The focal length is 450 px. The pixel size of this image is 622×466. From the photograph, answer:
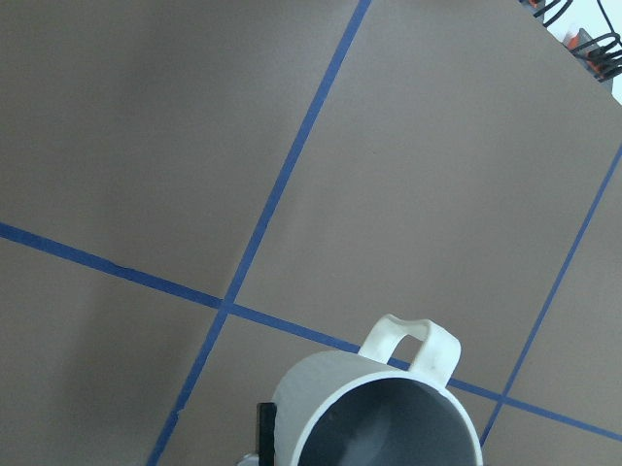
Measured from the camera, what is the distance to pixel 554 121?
1.703ft

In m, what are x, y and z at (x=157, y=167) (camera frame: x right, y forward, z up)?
(-0.119, 0.350, 0.053)

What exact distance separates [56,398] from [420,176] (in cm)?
37.5

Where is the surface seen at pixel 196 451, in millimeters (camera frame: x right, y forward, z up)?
(-104, 410, -196)

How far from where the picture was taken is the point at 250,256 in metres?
0.395

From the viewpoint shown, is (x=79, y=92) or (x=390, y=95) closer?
(x=79, y=92)

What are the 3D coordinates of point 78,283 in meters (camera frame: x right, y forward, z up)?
(-0.177, 0.342, -0.037)

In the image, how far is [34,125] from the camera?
1.021 feet

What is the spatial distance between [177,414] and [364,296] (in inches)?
8.04

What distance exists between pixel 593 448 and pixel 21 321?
2.563ft

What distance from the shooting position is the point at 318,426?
0.226m

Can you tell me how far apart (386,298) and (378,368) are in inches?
11.56

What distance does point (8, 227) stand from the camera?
1.037ft

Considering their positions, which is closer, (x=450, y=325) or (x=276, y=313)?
(x=276, y=313)

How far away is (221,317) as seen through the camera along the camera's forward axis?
394mm

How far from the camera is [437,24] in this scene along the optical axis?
1.409ft

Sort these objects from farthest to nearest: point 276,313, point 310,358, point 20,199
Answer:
1. point 276,313
2. point 20,199
3. point 310,358

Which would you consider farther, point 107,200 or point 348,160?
point 348,160

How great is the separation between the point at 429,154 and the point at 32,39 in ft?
1.132

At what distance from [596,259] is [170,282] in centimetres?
54.5

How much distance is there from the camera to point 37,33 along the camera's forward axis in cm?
30.2

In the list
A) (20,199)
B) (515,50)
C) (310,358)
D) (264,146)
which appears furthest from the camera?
(515,50)

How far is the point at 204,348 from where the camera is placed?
394mm
